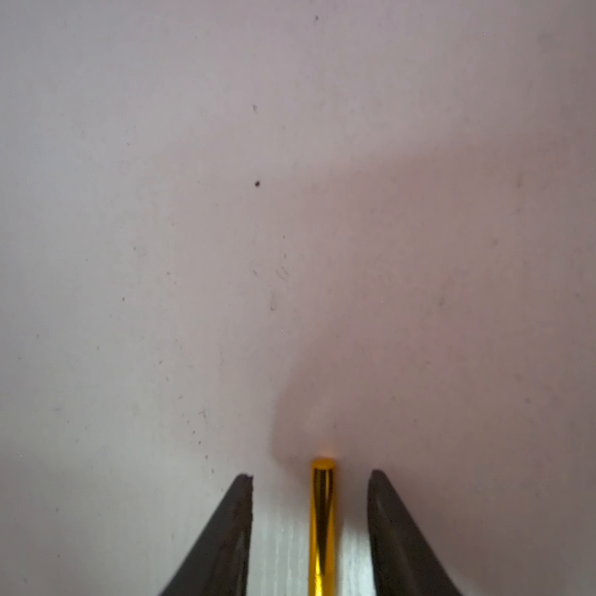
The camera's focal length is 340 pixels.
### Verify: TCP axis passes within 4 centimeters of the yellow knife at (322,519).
yes

